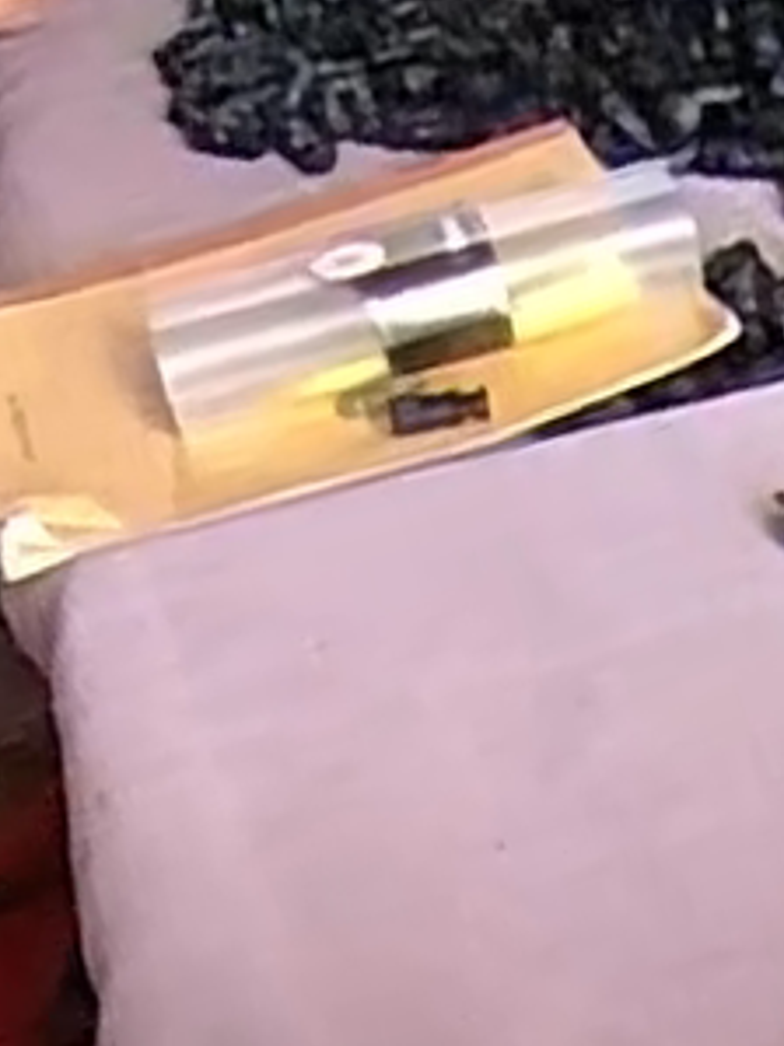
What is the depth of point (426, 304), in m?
0.595
